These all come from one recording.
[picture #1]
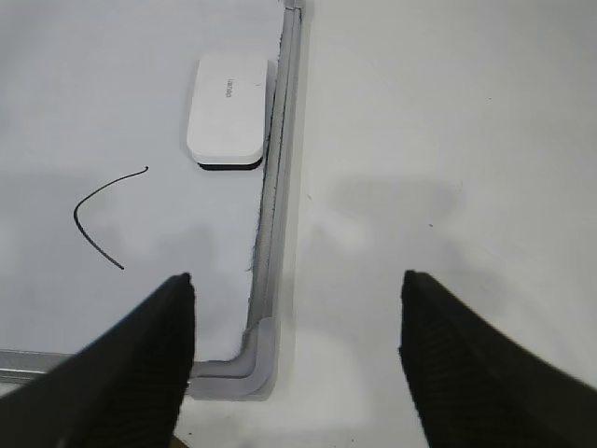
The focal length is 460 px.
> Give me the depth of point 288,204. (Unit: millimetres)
About 364 millimetres.
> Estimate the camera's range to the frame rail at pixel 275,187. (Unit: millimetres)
Somewhere near 363 millimetres.
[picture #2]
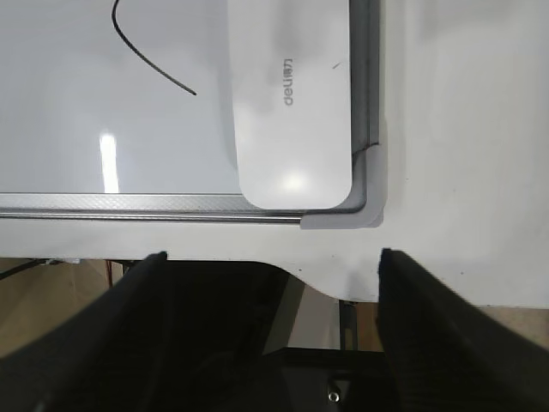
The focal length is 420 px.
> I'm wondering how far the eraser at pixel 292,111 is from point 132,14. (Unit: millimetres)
Roughly 119 millimetres.
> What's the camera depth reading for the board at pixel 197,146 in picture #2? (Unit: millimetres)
About 253 millimetres from the camera.
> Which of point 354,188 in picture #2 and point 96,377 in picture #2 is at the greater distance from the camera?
Point 354,188 in picture #2.
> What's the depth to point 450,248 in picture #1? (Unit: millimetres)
Roughly 344 millimetres from the viewpoint.
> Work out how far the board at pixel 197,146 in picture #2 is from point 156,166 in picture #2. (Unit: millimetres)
Close to 30 millimetres.
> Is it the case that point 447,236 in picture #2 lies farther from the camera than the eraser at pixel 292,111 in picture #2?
yes
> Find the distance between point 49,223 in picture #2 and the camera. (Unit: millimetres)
Close to 287 millimetres.
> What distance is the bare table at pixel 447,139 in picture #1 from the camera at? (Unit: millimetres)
I'd estimate 409 millimetres.
